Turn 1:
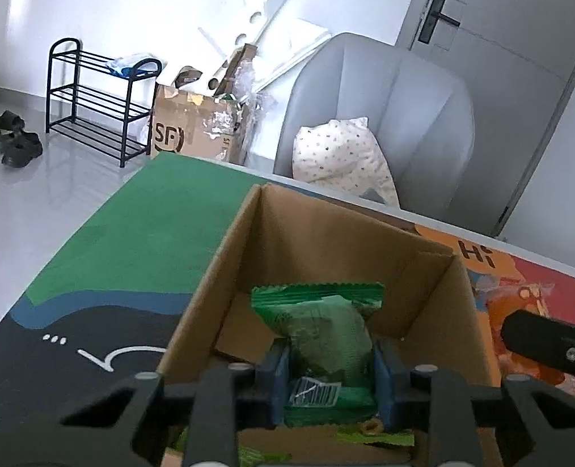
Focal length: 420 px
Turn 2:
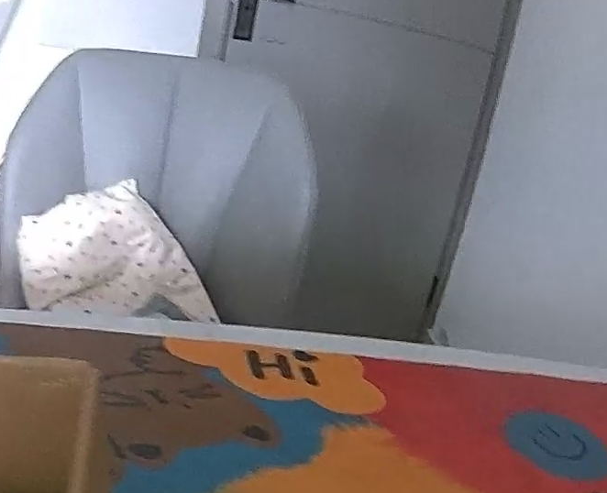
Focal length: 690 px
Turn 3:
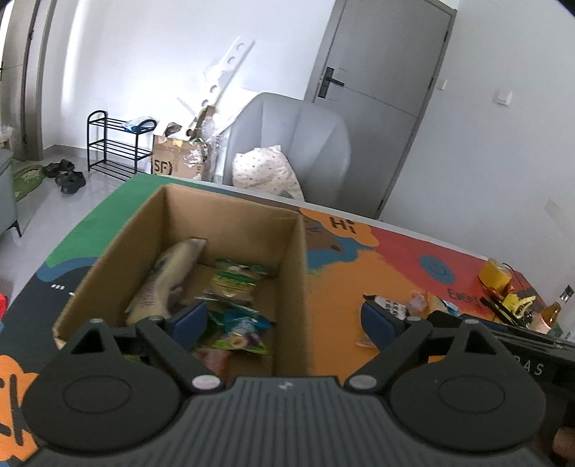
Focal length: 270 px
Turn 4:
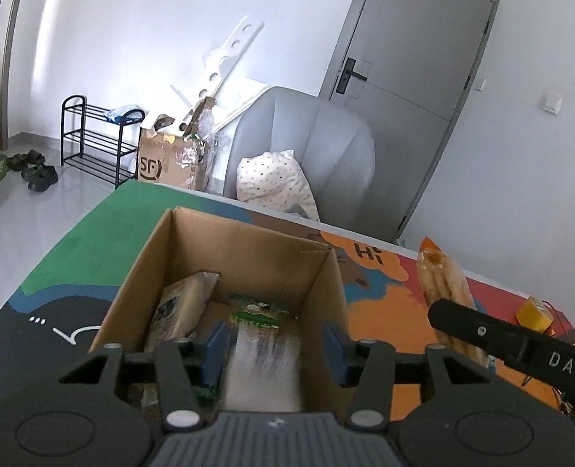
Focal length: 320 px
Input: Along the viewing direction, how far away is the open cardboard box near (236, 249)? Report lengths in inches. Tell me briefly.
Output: 11.3 inches.
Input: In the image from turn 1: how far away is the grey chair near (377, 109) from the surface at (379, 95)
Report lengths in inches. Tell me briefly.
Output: Approximately 1.4 inches.
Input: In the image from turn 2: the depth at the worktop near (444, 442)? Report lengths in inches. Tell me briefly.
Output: Somewhere near 17.9 inches.
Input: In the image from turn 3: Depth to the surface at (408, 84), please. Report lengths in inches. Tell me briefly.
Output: 60.6 inches.
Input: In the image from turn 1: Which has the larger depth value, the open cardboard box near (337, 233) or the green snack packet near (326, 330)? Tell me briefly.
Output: The open cardboard box is deeper.
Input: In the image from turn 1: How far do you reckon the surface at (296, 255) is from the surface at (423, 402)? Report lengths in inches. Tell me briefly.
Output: Around 8.6 inches, point to point.
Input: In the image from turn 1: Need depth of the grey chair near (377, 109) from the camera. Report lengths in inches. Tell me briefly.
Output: It's roughly 40.8 inches from the lens.
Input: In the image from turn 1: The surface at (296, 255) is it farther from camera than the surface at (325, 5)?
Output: no
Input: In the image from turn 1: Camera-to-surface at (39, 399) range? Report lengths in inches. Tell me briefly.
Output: Roughly 8.7 inches from the viewpoint.
